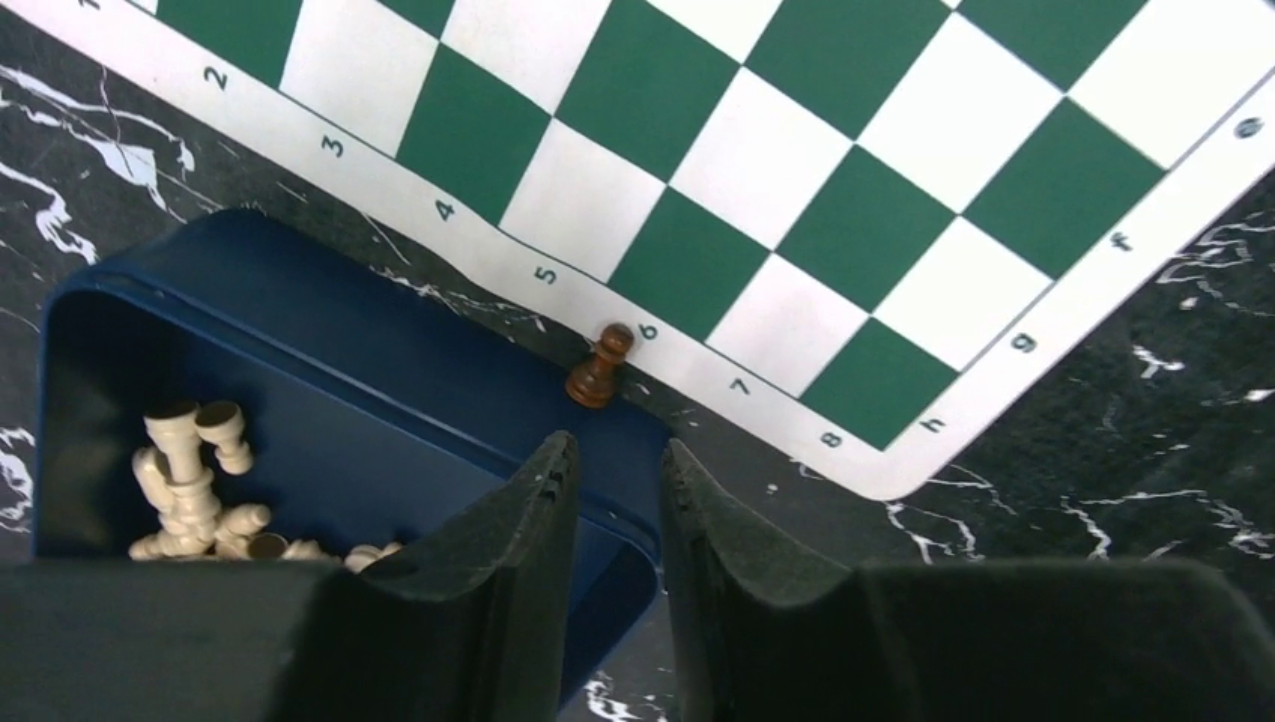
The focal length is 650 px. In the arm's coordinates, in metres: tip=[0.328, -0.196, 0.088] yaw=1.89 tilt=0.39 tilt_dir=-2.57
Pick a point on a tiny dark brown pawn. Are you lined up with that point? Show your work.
Tiny dark brown pawn: at (591, 382)
Going straight down, the gripper lands at: (640, 320)
Offset right in the image ≈ -0.014 m
Offset up in the image ≈ -0.017 m
Image right, in the arm's axes = (cos(yaw), sin(yaw)) = (cos(1.89), sin(1.89)) = (-0.314, 0.949)
Image up, in the arm's axes = (-sin(yaw), cos(yaw)) = (-0.949, -0.314)
Move = offset right × image right + offset up × image up = -0.014 × (-0.314, 0.949) + (-0.017) × (-0.949, -0.314) = (0.021, -0.008) m
Goal = tip + move = (0.328, -0.196) + (0.021, -0.008) = (0.349, -0.204) m
Distance to move = √(0.021² + (-0.008)²) = 0.022 m
Lined up (within 0.02 m)? 0.022 ≥ 0.02, so no
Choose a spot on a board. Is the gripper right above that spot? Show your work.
Board: at (865, 188)
Going straight down, the gripper lands at: (640, 320)
Offset right in the image ≈ 0.063 m
Offset up in the image ≈ 0.043 m
Image right, in the arm's axes = (cos(yaw), sin(yaw)) = (cos(1.89), sin(1.89)) = (-0.314, 0.949)
Image up, in the arm's axes = (-sin(yaw), cos(yaw)) = (-0.949, -0.314)
Move = offset right × image right + offset up × image up = 0.063 × (-0.314, 0.949) + 0.043 × (-0.949, -0.314) = (-0.061, 0.046) m
Goal = tip + move = (0.328, -0.196) + (-0.061, 0.046) = (0.267, -0.150) m
Distance to move = √((-0.061)² + 0.046²) = 0.076 m
Lined up (within 0.02 m)? 0.076 ≥ 0.02, so no
